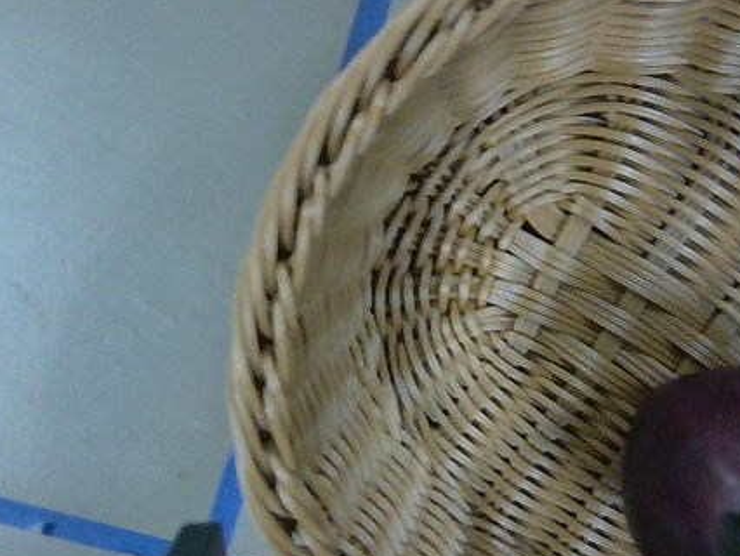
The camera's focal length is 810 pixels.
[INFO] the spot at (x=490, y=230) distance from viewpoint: 25.9 centimeters.
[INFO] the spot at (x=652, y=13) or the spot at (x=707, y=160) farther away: The spot at (x=707, y=160).
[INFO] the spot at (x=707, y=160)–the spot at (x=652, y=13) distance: 6.2 centimeters.
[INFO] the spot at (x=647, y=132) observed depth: 25.3 centimeters.
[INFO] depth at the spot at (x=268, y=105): 25.9 centimeters.
